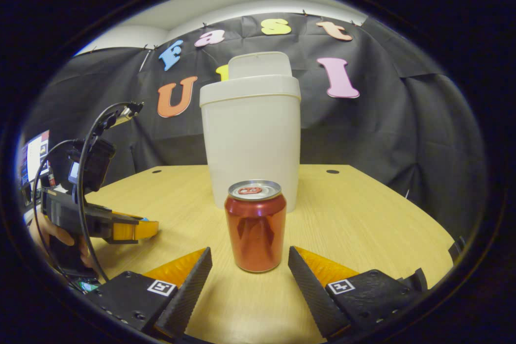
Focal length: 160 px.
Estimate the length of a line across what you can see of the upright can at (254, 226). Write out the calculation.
Real size ≈ 5.8 cm
Edge pixels: (227, 226), (284, 226)
Apparent size = 284 - 227 = 57 px
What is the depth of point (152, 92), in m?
0.77
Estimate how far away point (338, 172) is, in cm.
56.4
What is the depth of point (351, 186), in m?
0.41
